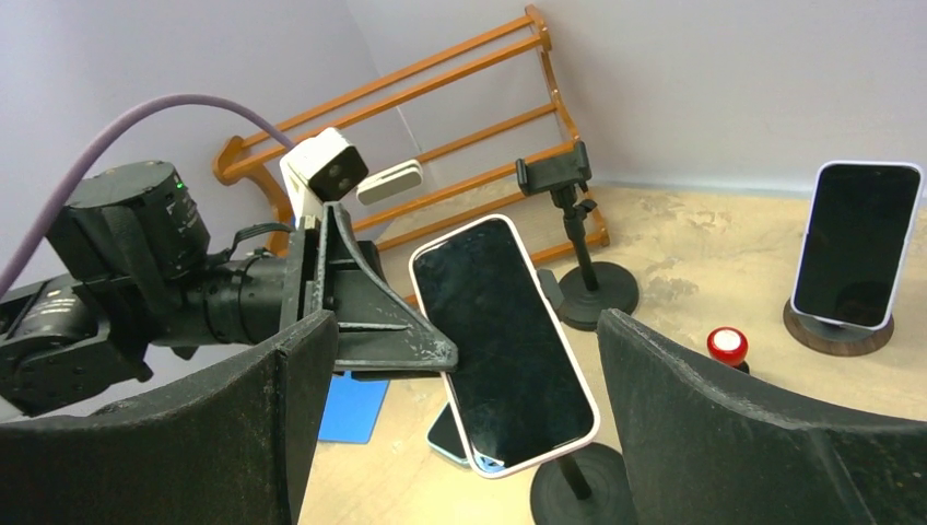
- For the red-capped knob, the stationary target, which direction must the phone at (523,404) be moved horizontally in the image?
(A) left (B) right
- (B)
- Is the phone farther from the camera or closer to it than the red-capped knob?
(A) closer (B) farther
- (A)
